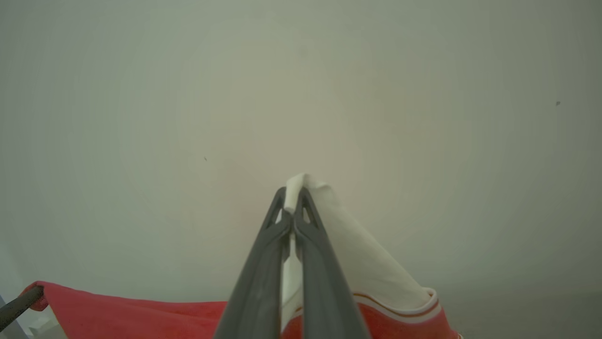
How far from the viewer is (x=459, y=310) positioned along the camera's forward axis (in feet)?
0.874

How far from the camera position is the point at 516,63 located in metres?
0.308

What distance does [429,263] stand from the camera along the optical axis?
0.427 meters

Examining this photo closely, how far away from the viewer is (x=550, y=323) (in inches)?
8.39

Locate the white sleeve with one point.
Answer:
[367,264]

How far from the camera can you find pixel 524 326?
217 millimetres

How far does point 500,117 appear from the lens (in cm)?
31.0

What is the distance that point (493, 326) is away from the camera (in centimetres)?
22.5

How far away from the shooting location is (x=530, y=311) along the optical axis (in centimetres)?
23.5
